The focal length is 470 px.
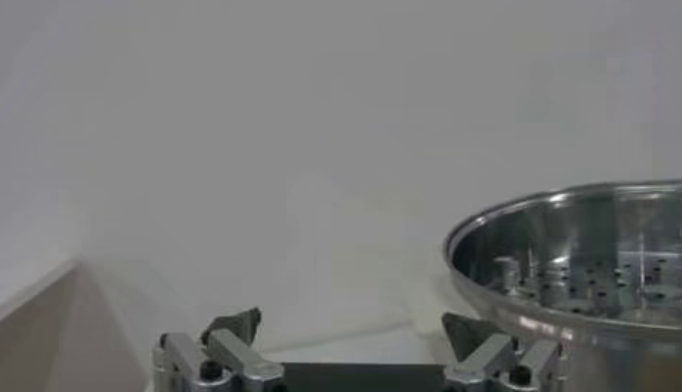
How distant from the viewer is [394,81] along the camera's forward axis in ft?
2.087

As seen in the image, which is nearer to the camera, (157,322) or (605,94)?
(605,94)

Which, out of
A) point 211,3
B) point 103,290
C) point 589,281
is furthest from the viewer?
point 103,290

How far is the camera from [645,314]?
0.390 m

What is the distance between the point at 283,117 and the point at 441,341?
1.231ft

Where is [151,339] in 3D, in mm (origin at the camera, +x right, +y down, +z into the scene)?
(-289, 220, 706)

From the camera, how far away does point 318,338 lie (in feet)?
2.331

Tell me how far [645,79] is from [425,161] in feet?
1.045

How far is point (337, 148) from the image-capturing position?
0.653m

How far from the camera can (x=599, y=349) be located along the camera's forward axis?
253mm

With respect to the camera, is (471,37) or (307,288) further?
(307,288)

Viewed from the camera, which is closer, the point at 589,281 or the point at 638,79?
the point at 589,281

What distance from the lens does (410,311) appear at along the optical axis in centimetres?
70.9

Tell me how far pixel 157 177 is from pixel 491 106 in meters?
0.472

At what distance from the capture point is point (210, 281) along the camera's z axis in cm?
68.7

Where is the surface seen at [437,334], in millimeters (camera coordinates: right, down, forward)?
(136, 196, 663)

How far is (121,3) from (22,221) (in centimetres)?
33.6

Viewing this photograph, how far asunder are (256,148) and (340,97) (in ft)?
0.443

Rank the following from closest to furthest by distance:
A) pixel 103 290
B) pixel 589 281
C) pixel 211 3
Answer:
pixel 589 281 < pixel 211 3 < pixel 103 290

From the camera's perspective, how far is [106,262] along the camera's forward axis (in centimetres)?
67.4

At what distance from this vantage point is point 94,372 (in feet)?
2.346

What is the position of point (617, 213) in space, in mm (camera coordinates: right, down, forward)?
(268, 17, 456)

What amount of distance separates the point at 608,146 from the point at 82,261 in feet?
2.532
